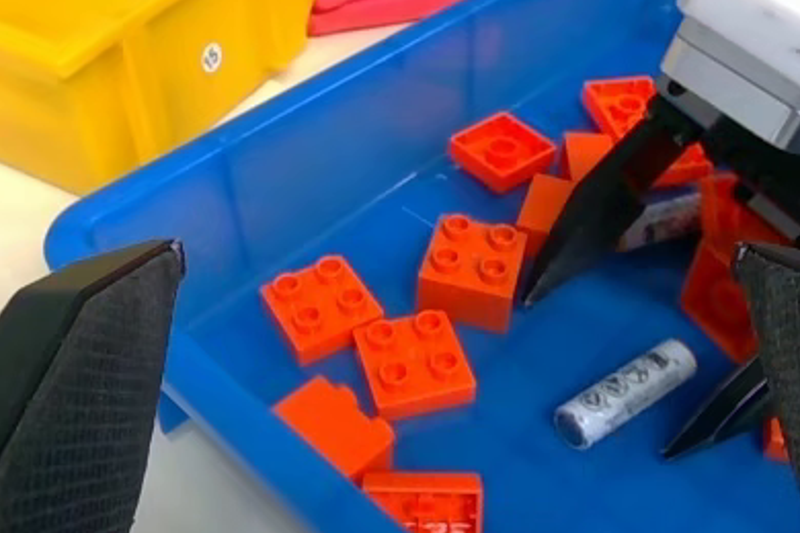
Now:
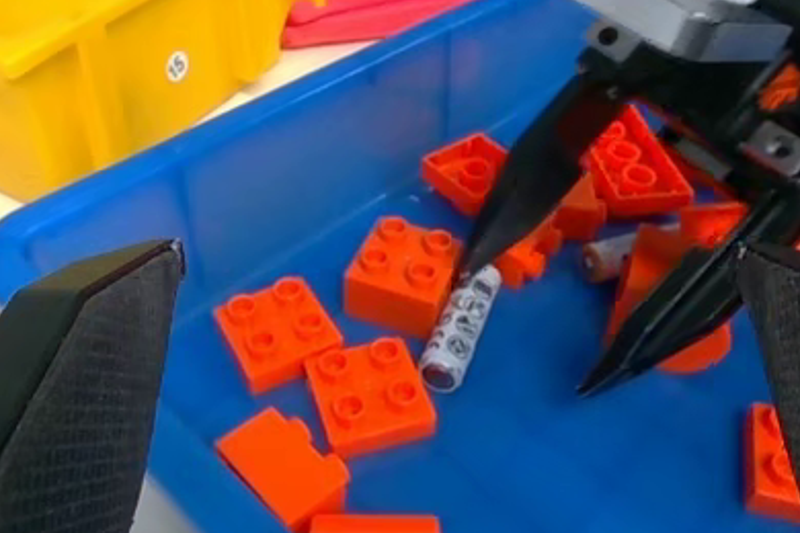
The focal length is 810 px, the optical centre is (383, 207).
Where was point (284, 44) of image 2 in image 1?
[310, 31]
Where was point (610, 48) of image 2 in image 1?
moved
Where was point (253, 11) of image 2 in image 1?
[281, 1]
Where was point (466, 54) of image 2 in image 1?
[489, 36]
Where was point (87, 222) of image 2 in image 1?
[143, 210]
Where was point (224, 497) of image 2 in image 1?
[290, 454]
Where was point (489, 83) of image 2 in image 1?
[511, 63]
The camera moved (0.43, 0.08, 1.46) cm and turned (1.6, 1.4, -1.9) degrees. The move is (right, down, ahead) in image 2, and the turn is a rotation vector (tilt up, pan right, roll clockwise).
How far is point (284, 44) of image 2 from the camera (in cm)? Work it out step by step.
Same point in image 1: (310, 31)
Lens distortion: small
With the camera's turn undone = (310, 31) rotated by (-1.6, -1.4, 1.9) degrees = (296, 52)
Shift in x = 296 - 284 = 12 px
Pixels from centre = 296 - 383 = -87 px
Depth = (focal length * move right - pixels from centre * move ahead) / shift = (810 * 0.43 - (-87) * 1.46) / 12 = (348.3 - (-127.02)) / 12 = 475.32 / 12 = 39.6 cm
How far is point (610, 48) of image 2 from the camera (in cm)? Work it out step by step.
Same point in image 1: it moved, so can't triangulate
Depth ≈ 22.8 cm
